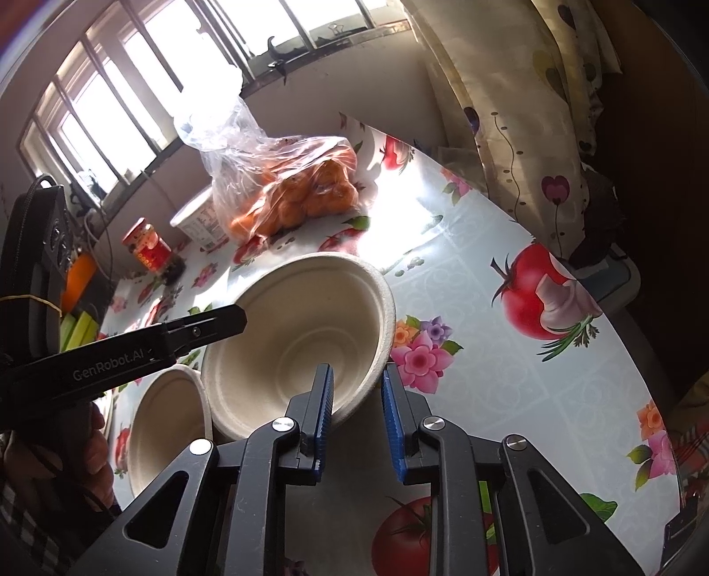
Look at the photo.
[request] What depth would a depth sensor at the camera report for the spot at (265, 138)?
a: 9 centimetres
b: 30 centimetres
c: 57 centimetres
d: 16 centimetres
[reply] b
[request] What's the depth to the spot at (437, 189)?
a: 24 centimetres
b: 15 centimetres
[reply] a
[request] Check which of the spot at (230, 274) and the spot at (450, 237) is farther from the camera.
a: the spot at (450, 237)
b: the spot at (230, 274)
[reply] b
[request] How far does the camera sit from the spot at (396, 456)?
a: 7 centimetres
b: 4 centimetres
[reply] a
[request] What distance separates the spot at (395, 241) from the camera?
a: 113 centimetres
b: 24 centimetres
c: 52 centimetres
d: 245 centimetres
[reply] b
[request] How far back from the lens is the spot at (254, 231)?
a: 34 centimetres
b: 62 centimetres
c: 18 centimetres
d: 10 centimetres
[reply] a
